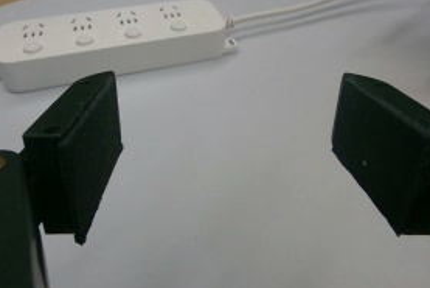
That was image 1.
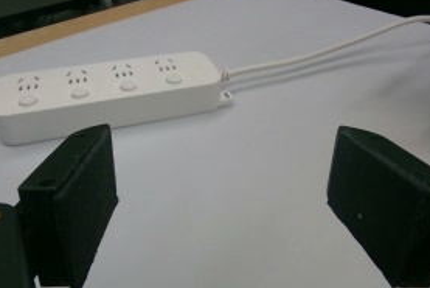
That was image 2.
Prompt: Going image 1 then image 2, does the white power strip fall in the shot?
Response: yes

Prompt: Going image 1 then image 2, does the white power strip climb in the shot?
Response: no

